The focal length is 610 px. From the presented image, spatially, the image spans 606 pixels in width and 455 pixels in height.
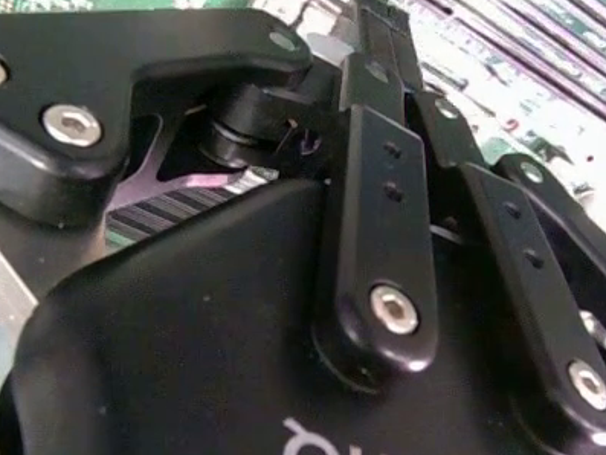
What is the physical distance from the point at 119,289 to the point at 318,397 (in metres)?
0.022

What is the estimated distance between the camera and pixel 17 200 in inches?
2.78

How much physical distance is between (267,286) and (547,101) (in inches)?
6.02

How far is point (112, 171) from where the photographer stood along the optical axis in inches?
2.80

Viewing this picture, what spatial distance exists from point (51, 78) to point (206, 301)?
36 millimetres

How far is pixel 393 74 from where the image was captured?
0.118 metres

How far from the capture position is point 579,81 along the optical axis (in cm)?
18.3

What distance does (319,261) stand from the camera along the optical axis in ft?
0.233

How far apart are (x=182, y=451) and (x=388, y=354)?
22 millimetres

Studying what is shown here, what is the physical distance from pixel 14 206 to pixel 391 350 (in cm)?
4.7

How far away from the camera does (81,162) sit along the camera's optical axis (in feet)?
0.224

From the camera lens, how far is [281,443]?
5.3 centimetres

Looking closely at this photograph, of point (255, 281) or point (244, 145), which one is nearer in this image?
point (255, 281)

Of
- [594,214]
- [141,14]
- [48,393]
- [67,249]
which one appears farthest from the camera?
[594,214]

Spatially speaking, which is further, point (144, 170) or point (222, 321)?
point (144, 170)

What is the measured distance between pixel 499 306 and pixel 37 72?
0.212 ft

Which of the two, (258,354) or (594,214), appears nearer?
(258,354)

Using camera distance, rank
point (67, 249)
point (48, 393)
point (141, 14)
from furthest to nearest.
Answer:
point (141, 14) → point (67, 249) → point (48, 393)

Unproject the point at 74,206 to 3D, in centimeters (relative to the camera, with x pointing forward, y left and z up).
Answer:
(7.1, 2.7, 0.2)

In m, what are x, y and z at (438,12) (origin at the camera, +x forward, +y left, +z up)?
(0.171, -0.038, 0.059)

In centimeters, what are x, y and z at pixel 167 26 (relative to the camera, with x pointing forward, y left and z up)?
(9.6, 2.1, 3.1)

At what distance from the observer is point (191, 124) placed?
106 millimetres

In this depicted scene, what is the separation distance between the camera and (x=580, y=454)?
6.6cm
